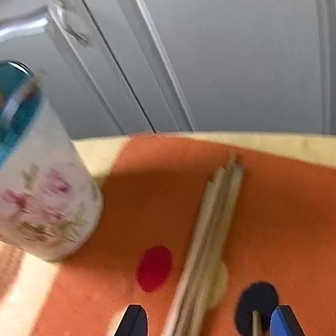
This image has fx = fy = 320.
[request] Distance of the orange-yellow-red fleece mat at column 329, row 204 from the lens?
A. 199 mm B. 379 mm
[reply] A. 199 mm
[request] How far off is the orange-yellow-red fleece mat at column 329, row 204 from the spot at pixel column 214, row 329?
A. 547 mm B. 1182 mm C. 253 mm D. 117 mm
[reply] D. 117 mm
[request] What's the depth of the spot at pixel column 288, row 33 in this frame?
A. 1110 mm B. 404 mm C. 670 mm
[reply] B. 404 mm
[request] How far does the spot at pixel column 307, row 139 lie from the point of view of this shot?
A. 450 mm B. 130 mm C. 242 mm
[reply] C. 242 mm
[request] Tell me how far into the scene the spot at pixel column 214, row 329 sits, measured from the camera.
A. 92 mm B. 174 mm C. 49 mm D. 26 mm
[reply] B. 174 mm
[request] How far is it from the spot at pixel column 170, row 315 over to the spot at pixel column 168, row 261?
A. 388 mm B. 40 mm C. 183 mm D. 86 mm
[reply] B. 40 mm
